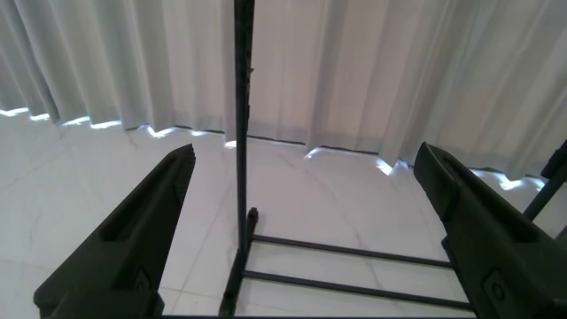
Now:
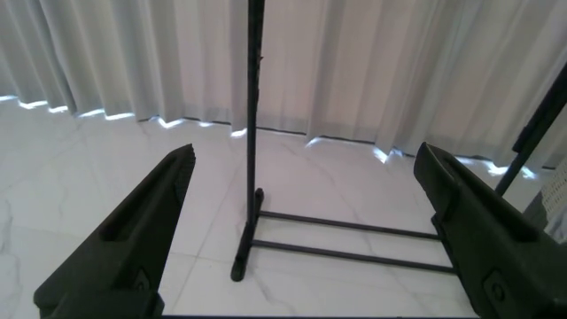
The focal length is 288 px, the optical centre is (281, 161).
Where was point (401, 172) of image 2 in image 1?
[407, 186]
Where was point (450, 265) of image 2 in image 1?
[464, 299]
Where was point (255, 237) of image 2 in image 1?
[247, 268]
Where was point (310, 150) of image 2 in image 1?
[309, 161]
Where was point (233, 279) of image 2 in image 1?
[222, 316]
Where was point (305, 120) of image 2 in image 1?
[304, 129]
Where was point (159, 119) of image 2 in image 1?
[149, 127]
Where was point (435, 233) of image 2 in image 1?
[447, 260]
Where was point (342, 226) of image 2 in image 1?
[344, 252]
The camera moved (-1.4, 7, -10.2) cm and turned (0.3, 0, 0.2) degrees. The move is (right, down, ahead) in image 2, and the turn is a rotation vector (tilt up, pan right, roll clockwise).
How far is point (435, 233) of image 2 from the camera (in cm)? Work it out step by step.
Match in image 1: (447, 260)
Lens distortion: small
Corrected for the turn = (447, 260) rotated by (-0.3, 0, -0.2) degrees = (448, 261)
Shift in y = 261 - 233 = 28 px
Pixels from centre = 261 - 161 = 100 px
Depth = (focal length * move down - pixels from centre * move ahead) / shift = (288 * 7 - 100 * (-10.2)) / 28 = (2016 - (-1020)) / 28 = 3036 / 28 = 108.4 cm
